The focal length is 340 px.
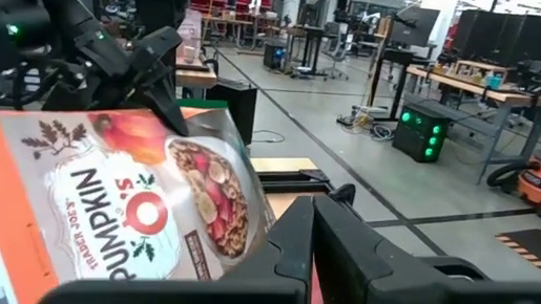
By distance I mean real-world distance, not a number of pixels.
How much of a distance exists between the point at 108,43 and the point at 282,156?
9.001 ft

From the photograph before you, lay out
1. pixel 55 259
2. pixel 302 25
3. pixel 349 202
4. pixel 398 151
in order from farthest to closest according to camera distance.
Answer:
pixel 302 25
pixel 398 151
pixel 349 202
pixel 55 259

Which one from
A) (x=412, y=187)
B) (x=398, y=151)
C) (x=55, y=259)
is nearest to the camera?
(x=55, y=259)

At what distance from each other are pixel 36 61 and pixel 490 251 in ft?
8.382

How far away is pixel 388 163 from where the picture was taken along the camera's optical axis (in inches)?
130.49

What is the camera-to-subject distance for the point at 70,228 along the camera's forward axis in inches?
9.73

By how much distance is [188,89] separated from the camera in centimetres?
201.3

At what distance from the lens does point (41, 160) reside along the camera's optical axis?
251 millimetres

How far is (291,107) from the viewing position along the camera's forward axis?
15.116 feet

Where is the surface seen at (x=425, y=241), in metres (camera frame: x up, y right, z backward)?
(-0.574, 0.996, -2.155)

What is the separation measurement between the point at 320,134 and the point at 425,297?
12.433 ft

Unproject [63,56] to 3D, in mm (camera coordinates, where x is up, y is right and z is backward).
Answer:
(100, -214, -355)

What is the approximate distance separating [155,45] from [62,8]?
0.348ft

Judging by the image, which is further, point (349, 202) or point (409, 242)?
point (409, 242)

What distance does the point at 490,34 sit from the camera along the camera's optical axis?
4.045 m

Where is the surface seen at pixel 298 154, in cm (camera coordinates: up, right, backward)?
(-2.4, 26.7, -320.2)

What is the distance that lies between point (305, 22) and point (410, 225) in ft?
13.510

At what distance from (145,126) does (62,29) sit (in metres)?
0.130

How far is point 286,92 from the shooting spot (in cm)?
521.0

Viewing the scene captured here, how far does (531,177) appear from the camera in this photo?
9.310 feet

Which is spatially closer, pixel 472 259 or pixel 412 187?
pixel 472 259

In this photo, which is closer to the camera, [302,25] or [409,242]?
[409,242]

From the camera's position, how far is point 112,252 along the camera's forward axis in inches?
10.33
